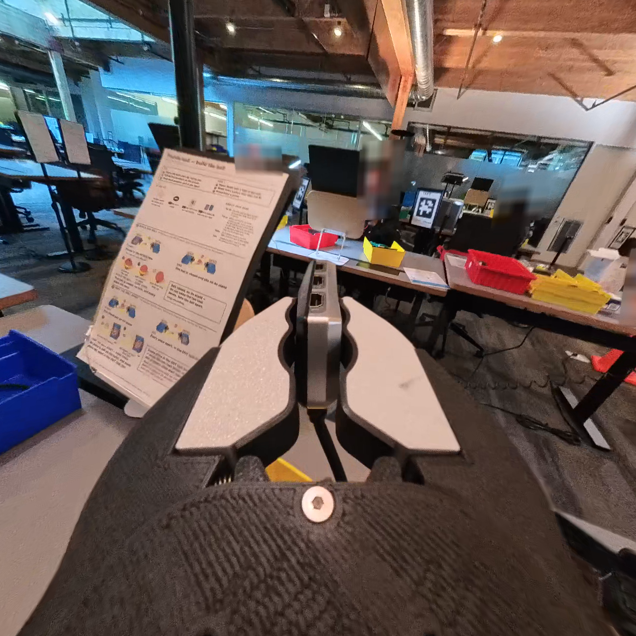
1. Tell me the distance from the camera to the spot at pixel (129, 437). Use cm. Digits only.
6.5
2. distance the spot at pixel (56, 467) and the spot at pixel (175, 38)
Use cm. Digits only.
89.0
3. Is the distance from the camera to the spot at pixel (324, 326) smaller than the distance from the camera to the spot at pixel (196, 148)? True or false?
True
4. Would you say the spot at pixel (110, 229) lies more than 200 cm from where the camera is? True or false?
True
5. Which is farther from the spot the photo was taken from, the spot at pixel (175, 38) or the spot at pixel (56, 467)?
spot at pixel (175, 38)
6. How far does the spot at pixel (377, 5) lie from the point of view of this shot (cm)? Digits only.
305.3
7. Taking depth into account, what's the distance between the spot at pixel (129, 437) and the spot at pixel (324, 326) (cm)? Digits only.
6.5
